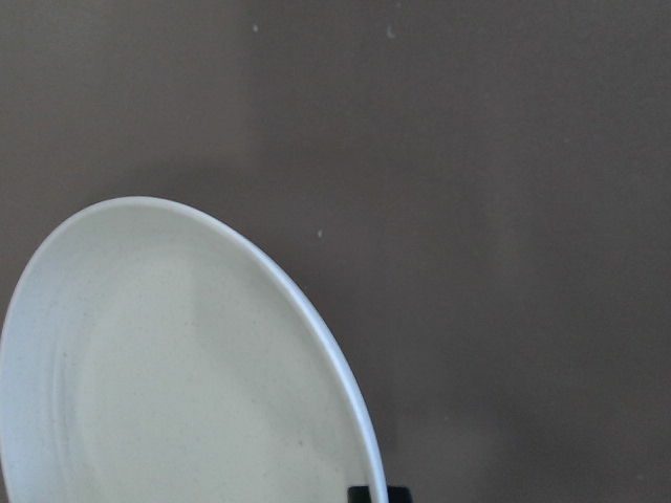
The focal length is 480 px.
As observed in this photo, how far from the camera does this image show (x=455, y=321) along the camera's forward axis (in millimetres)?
168

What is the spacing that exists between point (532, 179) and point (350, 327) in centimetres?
8.2

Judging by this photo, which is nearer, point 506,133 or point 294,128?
point 506,133

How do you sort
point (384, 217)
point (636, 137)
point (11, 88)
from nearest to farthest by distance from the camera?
1. point (636, 137)
2. point (384, 217)
3. point (11, 88)

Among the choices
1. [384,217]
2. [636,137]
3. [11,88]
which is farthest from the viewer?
[11,88]

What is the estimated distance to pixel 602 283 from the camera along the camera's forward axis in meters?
0.151

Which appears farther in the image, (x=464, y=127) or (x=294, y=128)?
(x=294, y=128)

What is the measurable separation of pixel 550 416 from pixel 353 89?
0.427 ft

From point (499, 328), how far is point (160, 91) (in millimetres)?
161

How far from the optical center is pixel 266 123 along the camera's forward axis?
0.606 feet

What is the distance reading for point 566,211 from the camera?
0.152 metres

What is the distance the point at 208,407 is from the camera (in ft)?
0.639

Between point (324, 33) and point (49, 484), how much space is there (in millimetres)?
239

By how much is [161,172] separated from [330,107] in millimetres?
79

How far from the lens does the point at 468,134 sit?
0.160 m

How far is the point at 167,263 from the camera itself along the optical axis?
193mm

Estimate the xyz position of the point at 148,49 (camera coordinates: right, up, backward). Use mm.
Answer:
(-78, 82, -199)

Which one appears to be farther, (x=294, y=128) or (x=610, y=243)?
(x=294, y=128)

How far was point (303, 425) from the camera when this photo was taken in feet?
0.576

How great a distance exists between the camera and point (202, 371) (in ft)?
0.636

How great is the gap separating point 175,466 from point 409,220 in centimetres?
14.4

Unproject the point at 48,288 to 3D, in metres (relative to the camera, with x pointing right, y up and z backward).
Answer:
(-0.124, -0.017, -0.209)

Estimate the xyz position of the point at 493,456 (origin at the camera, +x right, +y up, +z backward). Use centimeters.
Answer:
(5.5, -7.2, -16.9)
